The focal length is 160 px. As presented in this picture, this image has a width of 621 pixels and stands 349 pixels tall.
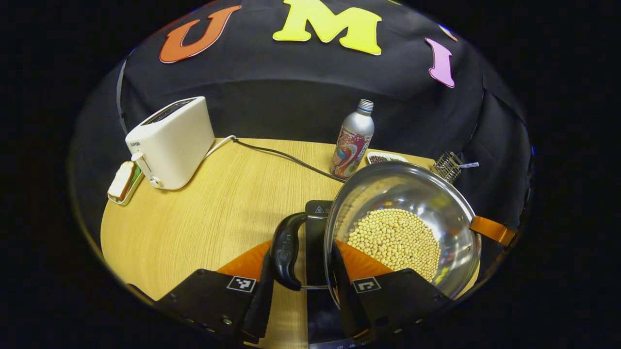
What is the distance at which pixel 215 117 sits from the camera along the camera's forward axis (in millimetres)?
430

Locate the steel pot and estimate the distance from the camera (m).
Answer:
(412,194), 0.211 m

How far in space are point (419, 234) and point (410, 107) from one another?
0.521 m

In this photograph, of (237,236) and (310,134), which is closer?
(237,236)

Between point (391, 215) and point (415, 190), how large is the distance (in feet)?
0.206

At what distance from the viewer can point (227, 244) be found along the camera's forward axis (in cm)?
19.3

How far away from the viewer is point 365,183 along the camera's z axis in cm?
18.6

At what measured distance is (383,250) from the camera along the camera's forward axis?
0.162m

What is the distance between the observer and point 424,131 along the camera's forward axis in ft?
1.616

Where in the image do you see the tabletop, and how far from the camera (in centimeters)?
(204, 218), 21.7 centimeters

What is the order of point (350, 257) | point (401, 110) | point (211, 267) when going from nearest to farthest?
1. point (350, 257)
2. point (211, 267)
3. point (401, 110)

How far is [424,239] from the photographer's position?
6.81 inches

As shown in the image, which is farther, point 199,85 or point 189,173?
point 199,85

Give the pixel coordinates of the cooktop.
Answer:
(318,228)

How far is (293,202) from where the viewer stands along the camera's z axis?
0.889 feet

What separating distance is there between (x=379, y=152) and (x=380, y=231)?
0.288m

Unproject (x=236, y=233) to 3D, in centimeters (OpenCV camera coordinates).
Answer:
(-11.6, 10.0, 21.0)

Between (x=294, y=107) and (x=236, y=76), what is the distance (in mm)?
229

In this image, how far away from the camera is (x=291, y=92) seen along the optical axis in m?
0.408

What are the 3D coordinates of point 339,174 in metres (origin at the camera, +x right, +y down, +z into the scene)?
(0.062, -0.007, 0.322)
